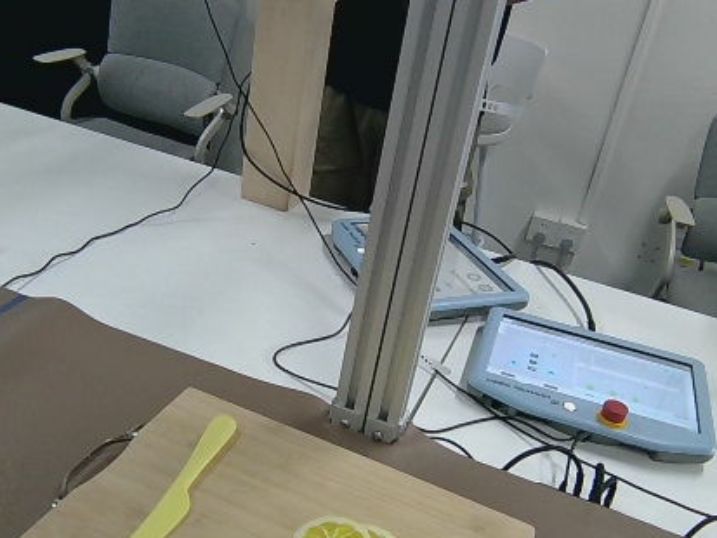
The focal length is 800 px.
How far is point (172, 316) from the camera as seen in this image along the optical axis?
1052mm

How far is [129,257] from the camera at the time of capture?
1.174 metres

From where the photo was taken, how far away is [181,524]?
1.908 feet

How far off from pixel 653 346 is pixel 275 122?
2.285ft

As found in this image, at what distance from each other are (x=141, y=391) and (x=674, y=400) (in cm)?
66.3

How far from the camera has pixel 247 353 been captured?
1006mm

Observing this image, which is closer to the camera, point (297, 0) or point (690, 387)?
point (690, 387)

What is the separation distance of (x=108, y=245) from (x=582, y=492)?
29.98 inches

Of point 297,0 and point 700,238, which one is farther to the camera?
point 700,238

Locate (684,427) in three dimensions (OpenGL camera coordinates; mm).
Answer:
(392, -191, -961)

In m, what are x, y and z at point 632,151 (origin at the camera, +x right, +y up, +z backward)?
(0.820, 0.349, -2.440)

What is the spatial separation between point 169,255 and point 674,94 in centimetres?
171.9

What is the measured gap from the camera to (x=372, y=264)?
65.6cm

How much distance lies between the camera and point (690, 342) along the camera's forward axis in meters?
1.209

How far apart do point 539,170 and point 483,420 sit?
1.719 meters

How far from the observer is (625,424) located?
3.086 ft

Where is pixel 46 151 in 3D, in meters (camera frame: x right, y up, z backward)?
(-0.570, 0.213, -1.471)

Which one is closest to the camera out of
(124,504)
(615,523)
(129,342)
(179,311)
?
(124,504)

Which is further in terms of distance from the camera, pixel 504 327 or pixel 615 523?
pixel 504 327

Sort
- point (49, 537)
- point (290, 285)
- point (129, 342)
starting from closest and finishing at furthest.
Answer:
point (49, 537) → point (129, 342) → point (290, 285)

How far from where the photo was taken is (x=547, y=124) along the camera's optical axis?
8.161ft

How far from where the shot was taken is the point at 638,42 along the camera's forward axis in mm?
2320

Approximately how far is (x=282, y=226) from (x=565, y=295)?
475 mm
